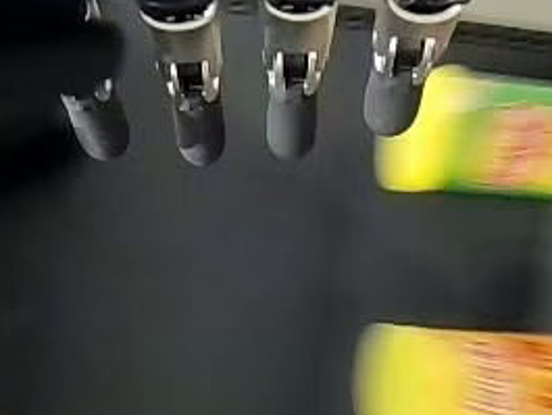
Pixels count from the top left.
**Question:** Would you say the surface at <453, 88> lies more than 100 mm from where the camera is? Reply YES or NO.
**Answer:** YES

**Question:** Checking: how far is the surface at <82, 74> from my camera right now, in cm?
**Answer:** 7.5 cm

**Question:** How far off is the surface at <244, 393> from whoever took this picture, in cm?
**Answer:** 52.7 cm

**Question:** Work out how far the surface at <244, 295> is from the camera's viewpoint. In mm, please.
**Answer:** 517 mm

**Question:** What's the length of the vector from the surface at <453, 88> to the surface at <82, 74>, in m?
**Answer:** 0.256 m

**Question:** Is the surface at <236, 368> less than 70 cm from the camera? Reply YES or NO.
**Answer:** YES

